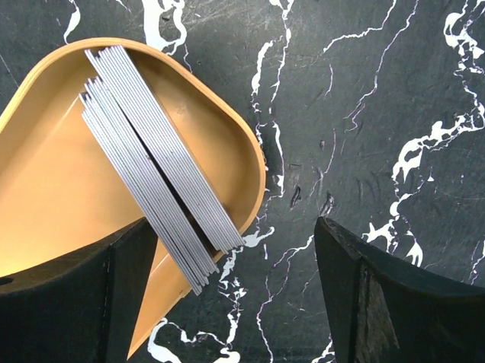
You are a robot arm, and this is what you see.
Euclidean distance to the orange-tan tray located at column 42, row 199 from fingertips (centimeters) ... 10.2
